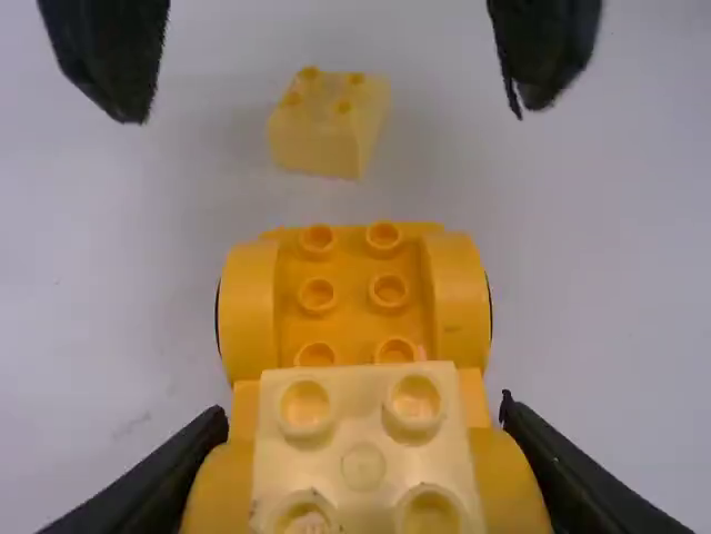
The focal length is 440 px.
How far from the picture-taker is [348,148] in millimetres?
148

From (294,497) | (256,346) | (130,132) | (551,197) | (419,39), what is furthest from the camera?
(419,39)

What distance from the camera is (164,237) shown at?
0.141 m

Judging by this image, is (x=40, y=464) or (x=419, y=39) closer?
(x=40, y=464)

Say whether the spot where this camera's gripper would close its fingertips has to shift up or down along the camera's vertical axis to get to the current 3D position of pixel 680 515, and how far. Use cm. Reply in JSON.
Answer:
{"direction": "down", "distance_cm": 1.9}

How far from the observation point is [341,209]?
147 millimetres

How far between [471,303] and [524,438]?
0.025m

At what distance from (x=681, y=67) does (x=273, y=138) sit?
18.5 centimetres

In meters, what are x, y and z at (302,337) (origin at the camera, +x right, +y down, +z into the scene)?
(-0.013, 0.013, 0.087)

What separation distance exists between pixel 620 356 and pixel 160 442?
0.120 metres

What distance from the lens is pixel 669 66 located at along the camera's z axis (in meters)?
0.195

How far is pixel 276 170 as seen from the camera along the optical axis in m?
0.158

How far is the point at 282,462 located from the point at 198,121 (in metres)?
0.155

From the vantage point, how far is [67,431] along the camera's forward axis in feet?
0.348

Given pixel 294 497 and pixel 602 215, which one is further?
pixel 602 215

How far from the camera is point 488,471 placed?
0.210ft

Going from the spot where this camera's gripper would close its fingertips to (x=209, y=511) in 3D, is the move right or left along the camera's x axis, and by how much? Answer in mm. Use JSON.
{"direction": "left", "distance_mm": 23}

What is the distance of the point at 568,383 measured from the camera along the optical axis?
111mm

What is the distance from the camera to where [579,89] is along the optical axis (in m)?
0.185

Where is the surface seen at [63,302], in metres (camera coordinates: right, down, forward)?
(-0.089, 0.009, 0.127)

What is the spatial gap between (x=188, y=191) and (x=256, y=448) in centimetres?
11.4

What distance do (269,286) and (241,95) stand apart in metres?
0.133

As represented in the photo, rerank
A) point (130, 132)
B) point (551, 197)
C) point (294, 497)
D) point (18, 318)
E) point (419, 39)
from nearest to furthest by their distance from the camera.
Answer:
1. point (294, 497)
2. point (18, 318)
3. point (551, 197)
4. point (130, 132)
5. point (419, 39)

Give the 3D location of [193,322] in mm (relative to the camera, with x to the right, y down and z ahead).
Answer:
(-49, 14, 123)

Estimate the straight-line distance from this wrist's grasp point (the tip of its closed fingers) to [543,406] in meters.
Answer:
0.046

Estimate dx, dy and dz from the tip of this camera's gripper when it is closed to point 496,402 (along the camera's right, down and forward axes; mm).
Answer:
(32, -2, 14)
